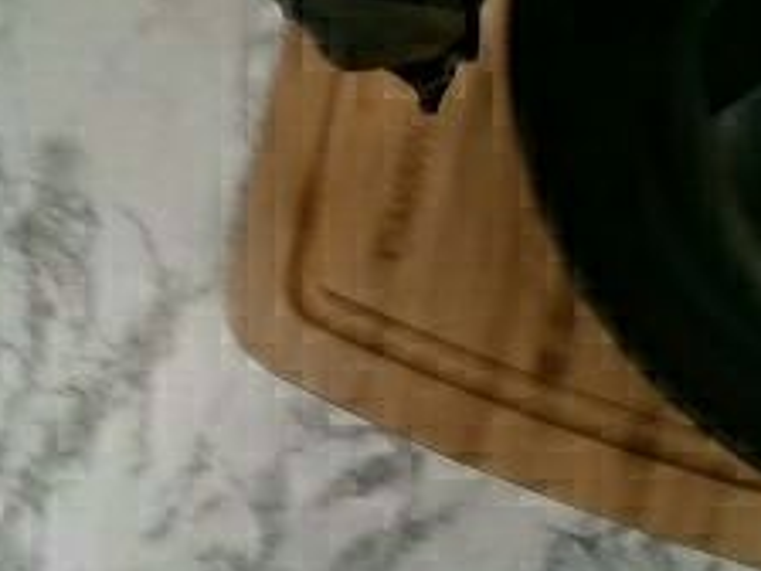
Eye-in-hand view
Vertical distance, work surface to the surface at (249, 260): 20 millimeters
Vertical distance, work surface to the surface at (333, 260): 20 millimeters
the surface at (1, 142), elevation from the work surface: 0 millimeters
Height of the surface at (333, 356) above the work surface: 20 millimeters
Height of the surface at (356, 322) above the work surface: 19 millimeters
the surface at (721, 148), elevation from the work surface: 17 millimeters
